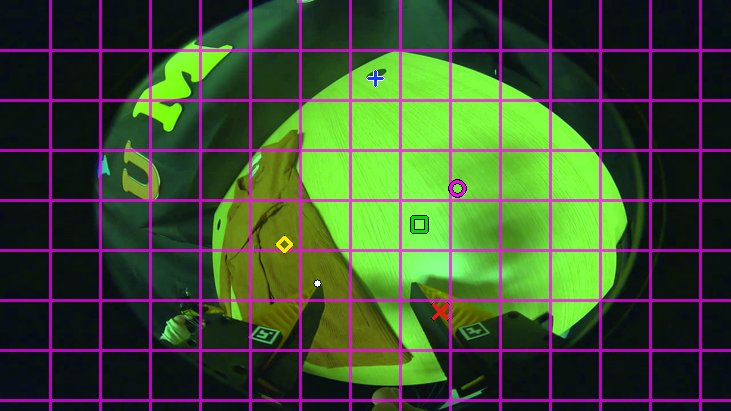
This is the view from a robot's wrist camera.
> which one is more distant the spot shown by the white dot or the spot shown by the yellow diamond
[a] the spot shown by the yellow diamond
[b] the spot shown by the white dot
[a] the spot shown by the yellow diamond
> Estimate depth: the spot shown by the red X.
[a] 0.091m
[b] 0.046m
[a] 0.091m
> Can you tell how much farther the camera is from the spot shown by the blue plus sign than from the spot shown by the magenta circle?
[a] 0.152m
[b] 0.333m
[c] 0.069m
[a] 0.152m
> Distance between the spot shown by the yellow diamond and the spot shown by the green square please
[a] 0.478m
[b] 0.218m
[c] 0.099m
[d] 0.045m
[b] 0.218m
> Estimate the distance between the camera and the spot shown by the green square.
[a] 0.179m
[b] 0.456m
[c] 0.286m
[a] 0.179m
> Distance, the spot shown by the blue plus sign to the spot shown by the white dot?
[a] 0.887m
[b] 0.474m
[b] 0.474m
